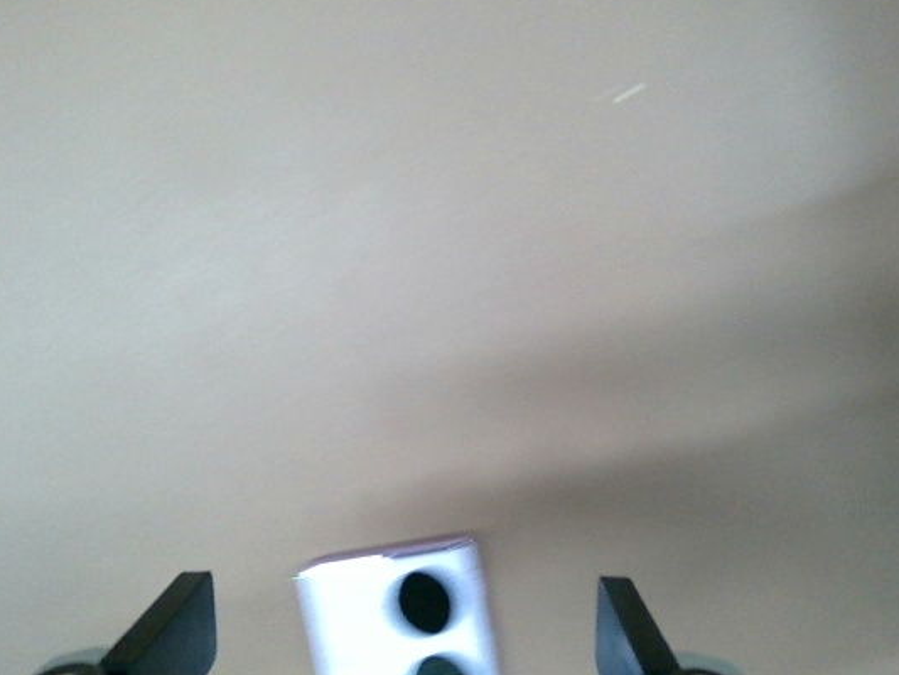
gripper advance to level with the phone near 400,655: 12.2 cm
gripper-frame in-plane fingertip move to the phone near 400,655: left: 1.3 cm and down: 9.1 cm
